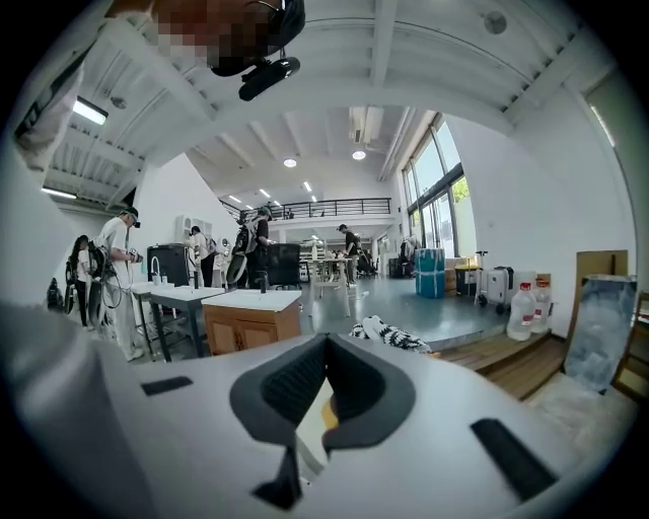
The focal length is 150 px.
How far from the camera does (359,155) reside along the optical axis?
5582mm

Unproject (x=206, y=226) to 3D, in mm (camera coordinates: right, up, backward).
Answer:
(-3414, 930, -3623)

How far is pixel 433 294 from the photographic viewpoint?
2489 millimetres

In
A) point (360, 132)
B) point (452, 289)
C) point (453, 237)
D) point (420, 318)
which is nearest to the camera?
point (420, 318)

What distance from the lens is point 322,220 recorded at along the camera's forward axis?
6979 millimetres

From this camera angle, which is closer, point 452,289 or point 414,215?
point 452,289

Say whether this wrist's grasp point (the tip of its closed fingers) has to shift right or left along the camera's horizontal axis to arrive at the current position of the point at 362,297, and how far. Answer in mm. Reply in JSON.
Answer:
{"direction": "right", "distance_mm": 711}

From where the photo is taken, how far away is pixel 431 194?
392.6cm

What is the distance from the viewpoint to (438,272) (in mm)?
2445

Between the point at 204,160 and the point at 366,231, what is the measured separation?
870.9 cm

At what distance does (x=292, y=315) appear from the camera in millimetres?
1042

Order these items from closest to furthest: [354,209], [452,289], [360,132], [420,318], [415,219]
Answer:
1. [420,318]
2. [452,289]
3. [360,132]
4. [415,219]
5. [354,209]

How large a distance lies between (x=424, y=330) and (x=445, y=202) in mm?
3833

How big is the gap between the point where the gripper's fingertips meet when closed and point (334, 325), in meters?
1.689

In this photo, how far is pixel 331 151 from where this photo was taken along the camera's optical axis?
6.054m

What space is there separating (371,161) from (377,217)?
2767 millimetres

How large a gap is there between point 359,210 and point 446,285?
517.7 centimetres

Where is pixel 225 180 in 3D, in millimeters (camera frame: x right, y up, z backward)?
(-5135, 3973, -6415)

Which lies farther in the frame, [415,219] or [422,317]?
[415,219]

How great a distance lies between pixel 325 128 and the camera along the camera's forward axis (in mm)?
4770

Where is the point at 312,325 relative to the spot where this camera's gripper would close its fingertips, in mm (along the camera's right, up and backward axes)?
(-156, -702, -1543)

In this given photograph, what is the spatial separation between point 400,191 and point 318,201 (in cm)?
363.0

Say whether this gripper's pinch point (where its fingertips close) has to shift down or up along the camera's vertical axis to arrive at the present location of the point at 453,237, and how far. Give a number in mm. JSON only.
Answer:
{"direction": "up", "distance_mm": 598}

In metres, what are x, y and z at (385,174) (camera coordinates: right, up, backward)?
(2.783, 4.022, -6.480)

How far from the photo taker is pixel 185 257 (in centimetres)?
197.2

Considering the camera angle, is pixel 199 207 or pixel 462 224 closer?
pixel 462 224

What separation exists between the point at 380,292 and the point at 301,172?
6.257m
